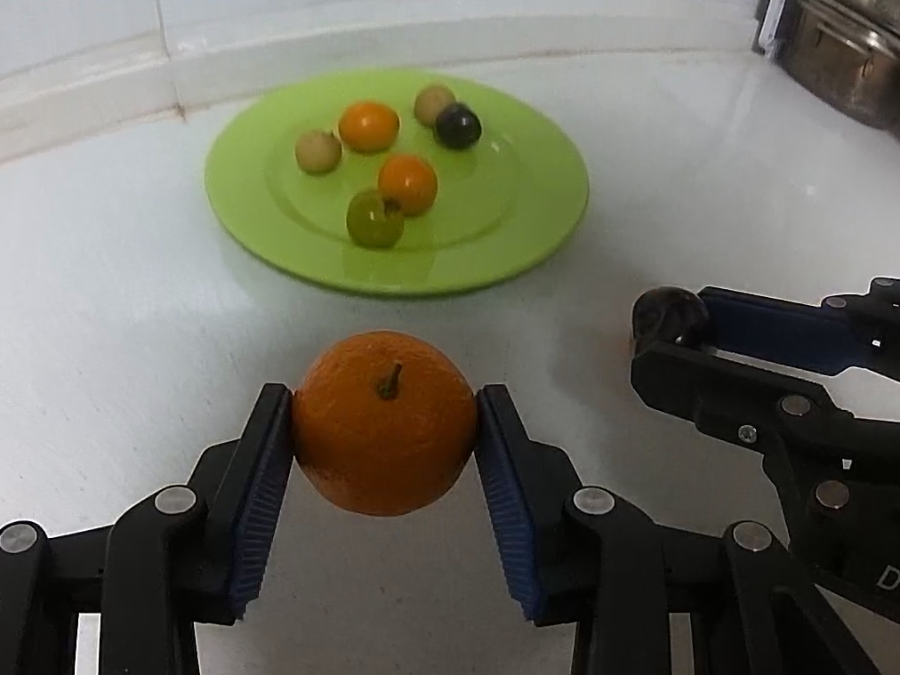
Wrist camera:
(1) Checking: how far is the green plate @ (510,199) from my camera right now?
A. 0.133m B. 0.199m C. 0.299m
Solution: C
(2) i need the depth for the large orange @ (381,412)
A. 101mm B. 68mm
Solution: A
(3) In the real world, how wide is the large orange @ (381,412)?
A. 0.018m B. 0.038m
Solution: B
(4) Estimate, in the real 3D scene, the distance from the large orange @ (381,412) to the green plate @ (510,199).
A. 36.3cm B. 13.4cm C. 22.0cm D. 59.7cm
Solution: C
